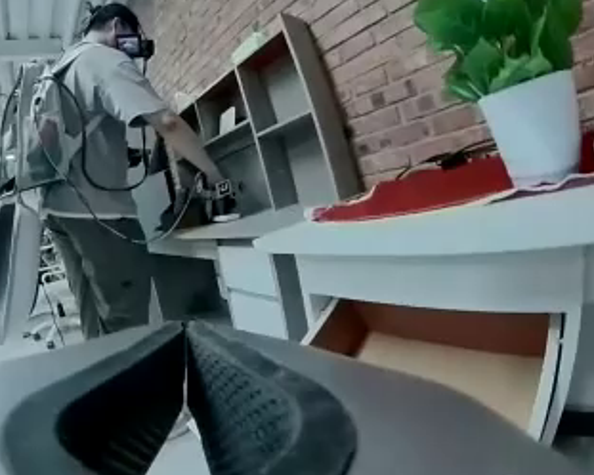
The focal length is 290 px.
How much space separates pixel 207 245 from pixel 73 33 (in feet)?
7.754

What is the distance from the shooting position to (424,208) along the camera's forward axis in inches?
13.16

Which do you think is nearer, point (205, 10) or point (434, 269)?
point (434, 269)

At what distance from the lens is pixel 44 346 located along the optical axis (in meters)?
1.542

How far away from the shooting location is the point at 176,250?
0.997 meters

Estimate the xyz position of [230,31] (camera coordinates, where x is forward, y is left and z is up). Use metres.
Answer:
(1.048, 0.233, 0.896)

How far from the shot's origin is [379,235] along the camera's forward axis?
0.297 meters

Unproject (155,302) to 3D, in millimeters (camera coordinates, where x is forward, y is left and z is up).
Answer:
(1261, 640, -331)

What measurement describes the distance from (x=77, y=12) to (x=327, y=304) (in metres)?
2.545

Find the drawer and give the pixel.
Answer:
(461, 369)

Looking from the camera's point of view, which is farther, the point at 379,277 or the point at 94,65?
the point at 94,65

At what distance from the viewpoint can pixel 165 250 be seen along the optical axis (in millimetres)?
1076

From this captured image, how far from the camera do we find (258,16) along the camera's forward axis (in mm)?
937

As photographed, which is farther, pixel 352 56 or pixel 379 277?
pixel 352 56

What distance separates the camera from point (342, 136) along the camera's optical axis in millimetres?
903

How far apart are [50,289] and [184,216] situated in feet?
5.076

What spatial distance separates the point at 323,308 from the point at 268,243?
15.0 centimetres

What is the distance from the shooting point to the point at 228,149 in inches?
49.51
